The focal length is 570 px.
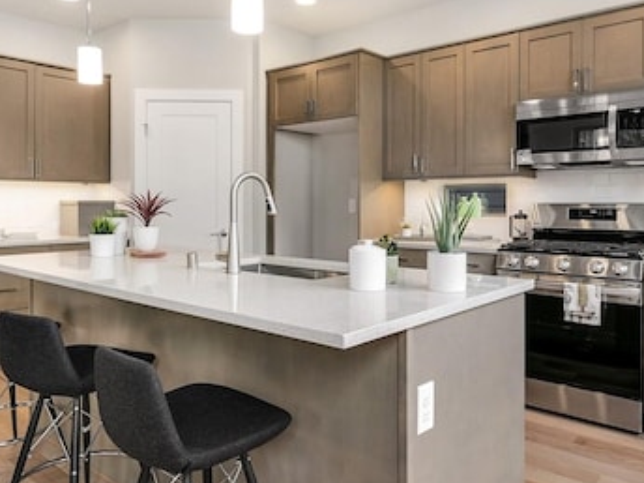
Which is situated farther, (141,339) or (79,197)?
(79,197)

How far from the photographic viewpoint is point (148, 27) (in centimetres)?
473

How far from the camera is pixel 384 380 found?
1.51m

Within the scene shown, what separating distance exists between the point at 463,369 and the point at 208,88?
3.74 metres

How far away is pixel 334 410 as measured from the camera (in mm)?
1640

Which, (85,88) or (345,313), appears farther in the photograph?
(85,88)

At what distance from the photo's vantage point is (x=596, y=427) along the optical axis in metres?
3.16

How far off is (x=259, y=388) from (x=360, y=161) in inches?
103

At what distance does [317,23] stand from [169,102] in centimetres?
145

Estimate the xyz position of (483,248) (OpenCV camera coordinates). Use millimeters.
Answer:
(1035, 34, 3659)

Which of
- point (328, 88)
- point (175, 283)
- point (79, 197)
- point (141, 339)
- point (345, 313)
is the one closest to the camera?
point (345, 313)

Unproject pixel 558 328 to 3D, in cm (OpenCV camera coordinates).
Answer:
(134, 48, 326)

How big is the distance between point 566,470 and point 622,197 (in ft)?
5.75

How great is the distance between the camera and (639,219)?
347 centimetres

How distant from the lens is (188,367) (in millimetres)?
2125

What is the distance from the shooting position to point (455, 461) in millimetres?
1681

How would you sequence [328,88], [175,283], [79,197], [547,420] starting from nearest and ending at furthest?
[175,283]
[547,420]
[328,88]
[79,197]

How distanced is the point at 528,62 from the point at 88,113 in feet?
11.8

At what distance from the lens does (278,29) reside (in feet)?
16.2

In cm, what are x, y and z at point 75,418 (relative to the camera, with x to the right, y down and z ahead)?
(-81, 57, 194)

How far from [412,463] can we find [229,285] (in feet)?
2.61

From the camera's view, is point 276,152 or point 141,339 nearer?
point 141,339

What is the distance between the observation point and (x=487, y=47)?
378 cm
